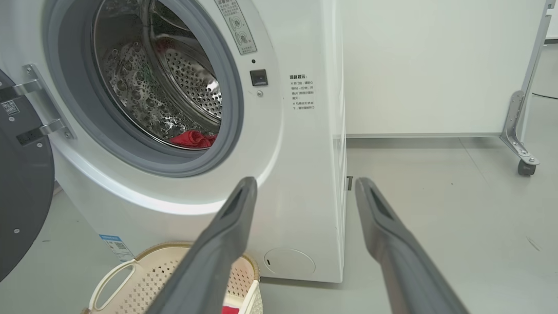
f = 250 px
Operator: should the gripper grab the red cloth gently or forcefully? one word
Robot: Gently
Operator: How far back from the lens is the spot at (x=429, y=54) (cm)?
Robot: 72.1 centimetres, roughly.
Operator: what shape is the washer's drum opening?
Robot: It's round.
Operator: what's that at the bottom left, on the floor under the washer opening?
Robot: It's a cream laundry basket with holes in its sides.
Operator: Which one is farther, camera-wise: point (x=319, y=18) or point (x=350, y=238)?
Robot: Point (x=350, y=238) is deeper.
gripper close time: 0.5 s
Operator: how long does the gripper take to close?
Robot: 0.5 s
